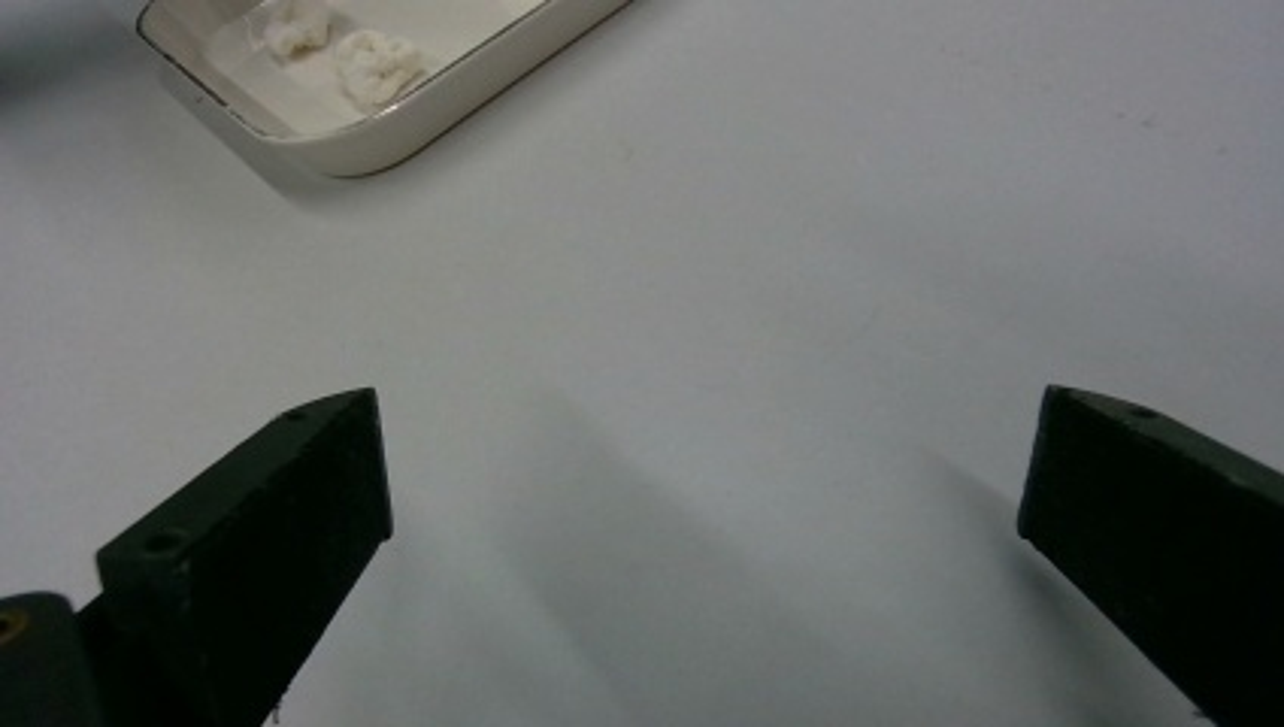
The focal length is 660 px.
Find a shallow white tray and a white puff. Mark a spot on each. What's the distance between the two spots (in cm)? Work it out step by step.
Shallow white tray: pixel (516, 43), depth ≈ 18.4 cm
White puff: pixel (377, 59), depth ≈ 19.1 cm
Gap across the image ≈ 4.2 cm
Depth gap = 19.1 − 18.4 = 0.7 cm
Total distance = √(gap across the image² + depth gap²) = √(4.2² + 0.7²) = 4.3 cm
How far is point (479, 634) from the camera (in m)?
0.11
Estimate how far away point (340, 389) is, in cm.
14.1
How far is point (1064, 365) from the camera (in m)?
0.12
